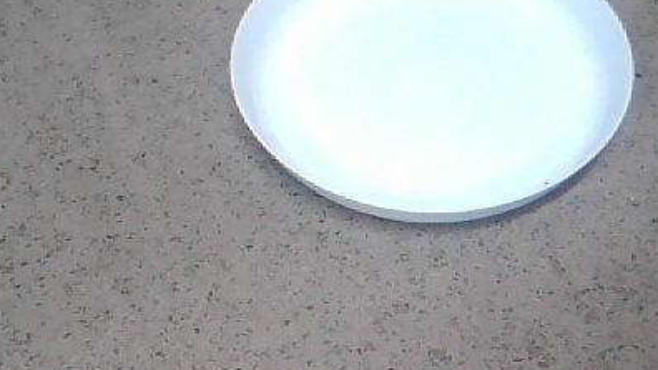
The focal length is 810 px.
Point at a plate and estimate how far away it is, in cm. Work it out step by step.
Location: (432, 73)
Edges: (231, 75), (632, 75)
Size in the image = 632 - 231 = 401 px
Real size ≈ 18.2 cm
Distance from the camera = focal length · real size / size in the image = 810 · 18.2 / 401 = 36.8 cm
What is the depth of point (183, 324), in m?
0.321
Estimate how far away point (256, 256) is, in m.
0.338
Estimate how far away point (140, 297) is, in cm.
32.9
